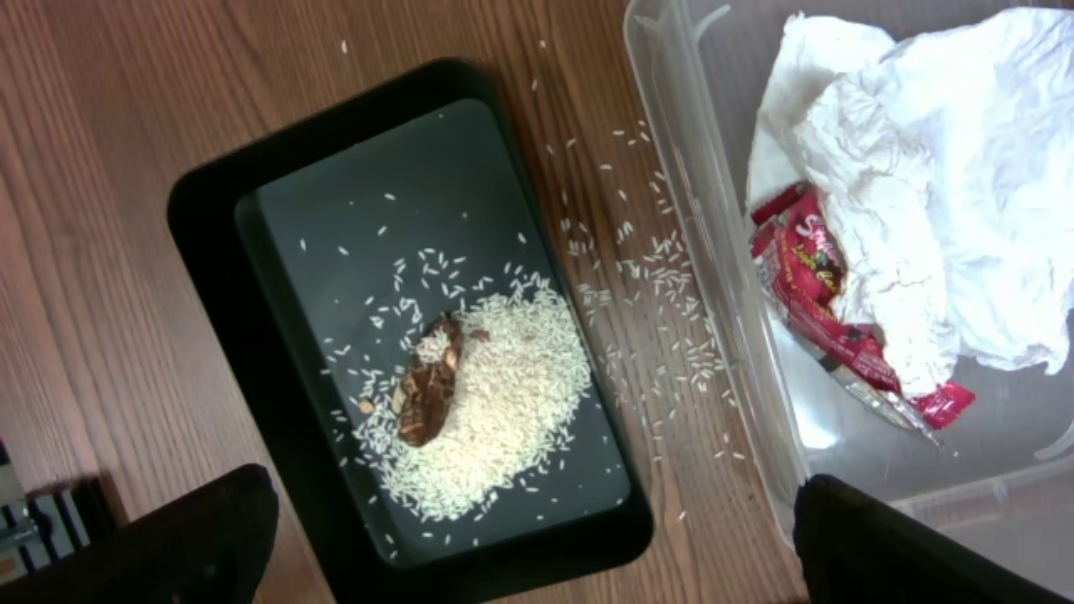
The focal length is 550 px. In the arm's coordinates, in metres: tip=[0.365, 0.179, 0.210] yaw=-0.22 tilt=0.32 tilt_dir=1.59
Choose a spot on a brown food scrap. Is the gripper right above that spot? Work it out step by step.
Brown food scrap: pixel (430, 378)
Going straight down, the gripper lands at: (567, 311)
Offset right in the picture: about -0.073 m
Offset up in the picture: about -0.036 m
Picture right, in the arm's axes = (cos(yaw), sin(yaw)) = (cos(-0.22), sin(-0.22)) = (0.976, -0.218)
Picture up, in the arm's axes = (-sin(yaw), cos(yaw)) = (0.218, 0.976)
Move = offset right * picture right + offset up * picture up = -0.073 * (0.976, -0.218) + (-0.036) * (0.218, 0.976) = (-0.079, -0.019) m
Target = tip + move = (0.365, 0.179) + (-0.079, -0.019) = (0.286, 0.160) m
Distance to move = sqrt((-0.079)^2 + (-0.019)^2) = 0.081 m
Lined up (within 0.02 m)? 0.081 >= 0.02, so no
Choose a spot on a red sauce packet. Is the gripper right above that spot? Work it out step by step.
Red sauce packet: pixel (796, 254)
Going straight down, the gripper lands at: (567, 311)
Offset right in the picture: about 0.111 m
Offset up in the picture: about 0.035 m
Picture right, in the arm's axes = (cos(yaw), sin(yaw)) = (cos(-0.22), sin(-0.22)) = (0.976, -0.218)
Picture up, in the arm's axes = (-sin(yaw), cos(yaw)) = (0.218, 0.976)
Move = offset right * picture right + offset up * picture up = 0.111 * (0.976, -0.218) + 0.035 * (0.218, 0.976) = (0.116, 0.010) m
Target = tip + move = (0.365, 0.179) + (0.116, 0.010) = (0.481, 0.189) m
Distance to move = sqrt(0.116^2 + 0.010^2) = 0.116 m
Lined up (within 0.02 m)? 0.116 >= 0.02, so no
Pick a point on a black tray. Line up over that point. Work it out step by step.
Black tray: pixel (415, 141)
Going straight down, the gripper lands at: (567, 311)
Offset right in the picture: about -0.084 m
Offset up in the picture: about 0.092 m
Picture right, in the arm's axes = (cos(yaw), sin(yaw)) = (cos(-0.22), sin(-0.22)) = (0.976, -0.218)
Picture up, in the arm's axes = (-sin(yaw), cos(yaw)) = (0.218, 0.976)
Move = offset right * picture right + offset up * picture up = -0.084 * (0.976, -0.218) + 0.092 * (0.218, 0.976) = (-0.062, 0.108) m
Target = tip + move = (0.365, 0.179) + (-0.062, 0.108) = (0.303, 0.287) m
Distance to move = sqrt((-0.062)^2 + 0.108^2) = 0.125 m
Lined up before the move (within 0.02 m)? 0.125 >= 0.02, so no
